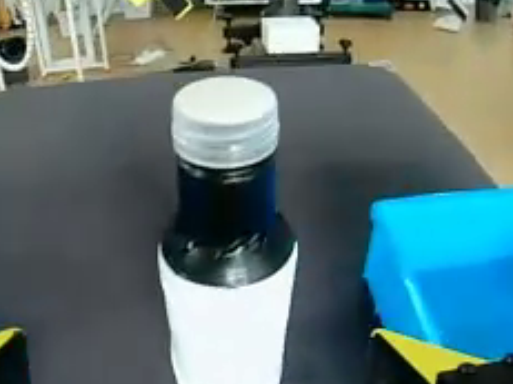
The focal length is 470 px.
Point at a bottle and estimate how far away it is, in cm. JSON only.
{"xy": [227, 245], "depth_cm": 18.6}
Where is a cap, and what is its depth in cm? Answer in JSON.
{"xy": [223, 116], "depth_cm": 16.3}
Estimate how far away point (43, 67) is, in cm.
289.2
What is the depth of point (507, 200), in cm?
32.0
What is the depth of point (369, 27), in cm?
350.1
